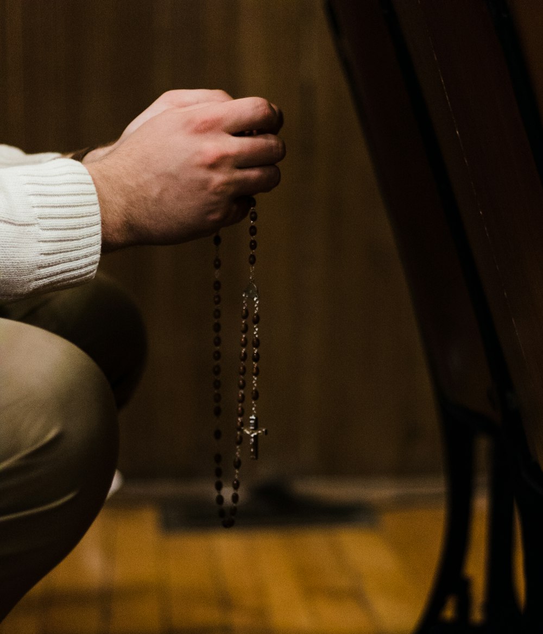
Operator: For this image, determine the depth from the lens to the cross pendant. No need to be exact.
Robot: about 84 cm
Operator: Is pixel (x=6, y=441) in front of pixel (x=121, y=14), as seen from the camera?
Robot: yes
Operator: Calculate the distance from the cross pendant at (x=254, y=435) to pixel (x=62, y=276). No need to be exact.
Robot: about 18 cm
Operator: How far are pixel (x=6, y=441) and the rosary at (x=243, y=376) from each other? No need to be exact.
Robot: about 19 cm
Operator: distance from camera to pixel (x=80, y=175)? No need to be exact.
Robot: about 76 cm
